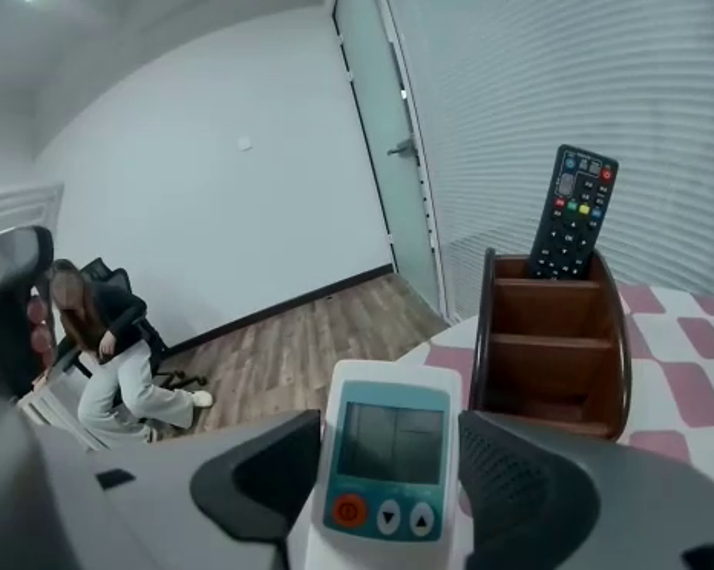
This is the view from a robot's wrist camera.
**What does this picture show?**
A gripper holds a white remote with a screen above a checkered surface with a brown organizer on it, while a person sits on a chair in the background of a room with a wooden-look floor.

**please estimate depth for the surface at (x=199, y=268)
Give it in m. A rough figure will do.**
1.94

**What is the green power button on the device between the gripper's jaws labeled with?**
The button is orange, with a power symbol.

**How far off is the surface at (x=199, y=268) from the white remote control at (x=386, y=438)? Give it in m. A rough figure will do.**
2.36

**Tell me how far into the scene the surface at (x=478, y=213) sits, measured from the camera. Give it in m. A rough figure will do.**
0.77

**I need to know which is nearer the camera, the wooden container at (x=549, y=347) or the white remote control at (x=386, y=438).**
white remote control

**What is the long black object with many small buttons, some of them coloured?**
It is a remote control.

